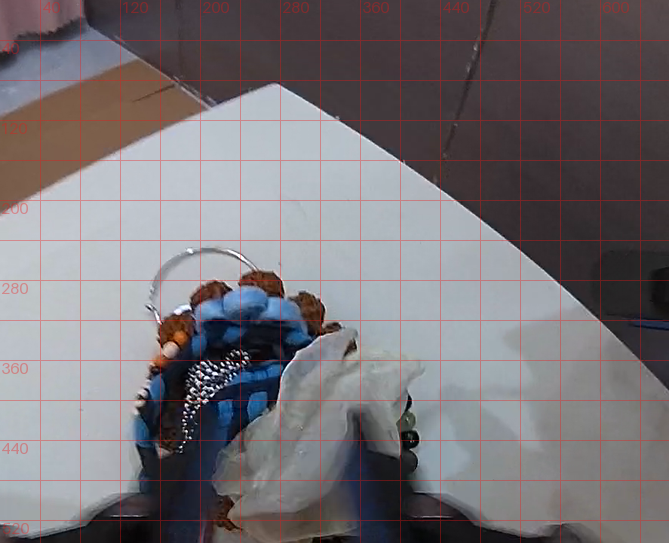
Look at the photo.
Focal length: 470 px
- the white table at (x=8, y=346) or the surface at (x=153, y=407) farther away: white table at (x=8, y=346)
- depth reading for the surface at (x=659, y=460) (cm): 17.1
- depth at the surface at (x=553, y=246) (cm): 59.4
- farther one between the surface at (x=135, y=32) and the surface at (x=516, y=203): surface at (x=135, y=32)
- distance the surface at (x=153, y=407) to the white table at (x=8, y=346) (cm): 8.9
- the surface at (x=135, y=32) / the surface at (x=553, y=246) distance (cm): 121.8
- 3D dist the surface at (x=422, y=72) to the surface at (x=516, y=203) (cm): 22.5
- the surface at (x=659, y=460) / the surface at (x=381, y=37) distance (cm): 63.6
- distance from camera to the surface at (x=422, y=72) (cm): 61.5
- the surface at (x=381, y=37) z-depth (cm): 62.8
